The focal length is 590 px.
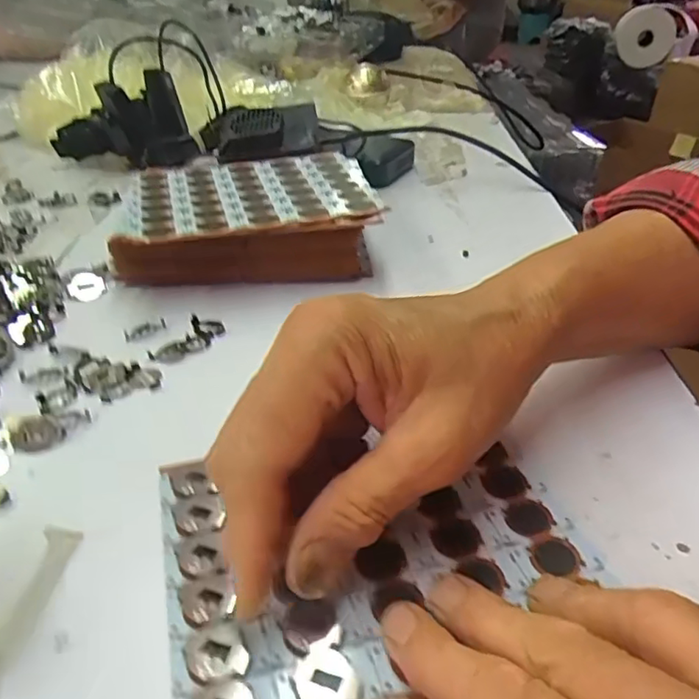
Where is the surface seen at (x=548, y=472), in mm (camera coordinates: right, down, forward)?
(83, 51, 244)

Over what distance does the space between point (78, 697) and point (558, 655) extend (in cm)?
14.2

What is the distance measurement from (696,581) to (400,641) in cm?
11.1

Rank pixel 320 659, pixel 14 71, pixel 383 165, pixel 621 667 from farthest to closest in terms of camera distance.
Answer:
pixel 14 71 → pixel 383 165 → pixel 320 659 → pixel 621 667

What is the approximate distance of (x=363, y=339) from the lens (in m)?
0.18

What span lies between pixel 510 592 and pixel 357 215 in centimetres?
22.8

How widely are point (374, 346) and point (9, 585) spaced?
0.504 feet

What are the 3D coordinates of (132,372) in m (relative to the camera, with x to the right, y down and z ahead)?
(-0.112, 0.012, 0.303)

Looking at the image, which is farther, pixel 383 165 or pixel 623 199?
pixel 383 165

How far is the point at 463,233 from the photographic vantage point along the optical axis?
44.1 cm

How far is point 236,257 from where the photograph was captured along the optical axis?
1.166 ft

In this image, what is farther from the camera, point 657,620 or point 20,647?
point 20,647

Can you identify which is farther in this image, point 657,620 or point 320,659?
point 320,659

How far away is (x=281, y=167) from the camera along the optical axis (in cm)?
42.0

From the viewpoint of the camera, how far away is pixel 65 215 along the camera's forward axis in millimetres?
470

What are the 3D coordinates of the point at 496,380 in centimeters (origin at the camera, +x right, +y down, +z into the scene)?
(4.7, 1.0, 19.0)

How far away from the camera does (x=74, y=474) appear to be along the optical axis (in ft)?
0.81

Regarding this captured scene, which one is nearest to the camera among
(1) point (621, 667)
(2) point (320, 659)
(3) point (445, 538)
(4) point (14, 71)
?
(1) point (621, 667)

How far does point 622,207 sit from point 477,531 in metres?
0.18

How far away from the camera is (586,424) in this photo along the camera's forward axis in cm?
27.1

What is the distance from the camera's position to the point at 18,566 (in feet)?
0.69

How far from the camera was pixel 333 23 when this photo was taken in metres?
0.86

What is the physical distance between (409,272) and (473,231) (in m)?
0.08
